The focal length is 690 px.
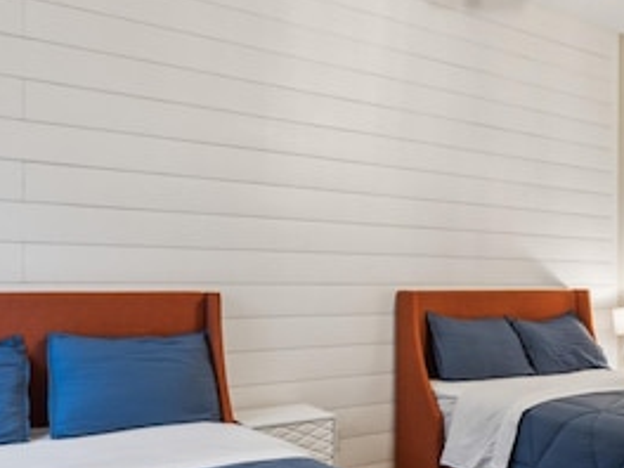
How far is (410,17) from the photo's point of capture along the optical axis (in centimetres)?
416

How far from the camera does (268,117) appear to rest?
3737 mm

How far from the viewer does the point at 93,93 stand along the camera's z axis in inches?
133

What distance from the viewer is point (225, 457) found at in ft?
7.44

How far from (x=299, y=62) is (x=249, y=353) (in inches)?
61.1

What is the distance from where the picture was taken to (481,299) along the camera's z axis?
415 centimetres

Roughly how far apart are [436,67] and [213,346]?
2.18 metres

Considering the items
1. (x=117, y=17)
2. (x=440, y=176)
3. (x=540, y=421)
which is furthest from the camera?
(x=440, y=176)

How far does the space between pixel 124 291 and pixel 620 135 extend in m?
3.69

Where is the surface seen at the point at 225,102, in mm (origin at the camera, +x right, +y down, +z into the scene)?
(-388, -640, 3639)

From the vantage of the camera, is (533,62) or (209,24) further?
(533,62)

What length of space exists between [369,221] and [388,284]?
39 cm

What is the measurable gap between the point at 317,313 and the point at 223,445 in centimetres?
142

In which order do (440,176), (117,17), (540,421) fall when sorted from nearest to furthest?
(540,421) → (117,17) → (440,176)

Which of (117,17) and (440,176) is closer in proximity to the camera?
(117,17)

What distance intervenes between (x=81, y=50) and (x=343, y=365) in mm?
1955

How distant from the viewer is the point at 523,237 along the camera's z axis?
449 centimetres

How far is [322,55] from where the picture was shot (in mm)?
3891

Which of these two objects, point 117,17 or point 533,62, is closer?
point 117,17

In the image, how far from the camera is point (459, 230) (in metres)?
4.24

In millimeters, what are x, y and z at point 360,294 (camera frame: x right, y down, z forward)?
(291, 344, 3897)

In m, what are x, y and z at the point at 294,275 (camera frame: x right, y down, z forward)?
(-0.07, 0.22, 3.73)

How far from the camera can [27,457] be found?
2386 millimetres
